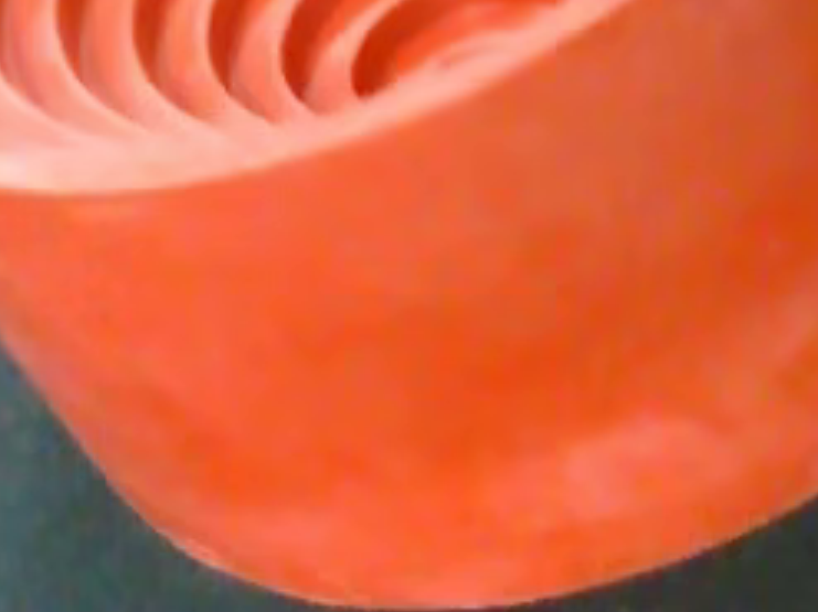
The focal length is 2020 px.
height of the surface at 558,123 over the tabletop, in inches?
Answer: It's 1.8 inches up.
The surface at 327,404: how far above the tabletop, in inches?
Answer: It's 1.1 inches up.
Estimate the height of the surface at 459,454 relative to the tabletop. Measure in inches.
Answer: Its height is 0.8 inches.
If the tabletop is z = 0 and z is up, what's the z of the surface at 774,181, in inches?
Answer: It's 1.2 inches up.
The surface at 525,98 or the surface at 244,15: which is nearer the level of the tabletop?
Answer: The surface at 244,15 is lower.
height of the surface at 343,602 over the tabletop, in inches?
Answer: It's 0.0 inches up.
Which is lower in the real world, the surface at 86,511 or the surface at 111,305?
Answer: It's the surface at 86,511.
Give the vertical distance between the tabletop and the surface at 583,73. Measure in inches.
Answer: It's 1.9 inches up.
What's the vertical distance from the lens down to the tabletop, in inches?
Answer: The camera is at 5.0 inches.
